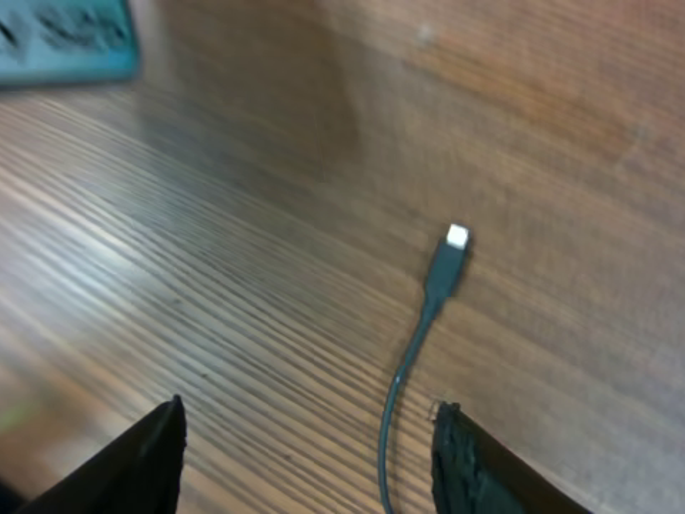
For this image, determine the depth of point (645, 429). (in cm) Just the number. 19.8
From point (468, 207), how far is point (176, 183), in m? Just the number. 0.136
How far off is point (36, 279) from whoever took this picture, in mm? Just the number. 256
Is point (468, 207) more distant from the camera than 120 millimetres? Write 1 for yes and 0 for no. 1
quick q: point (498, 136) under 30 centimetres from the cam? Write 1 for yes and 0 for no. 1
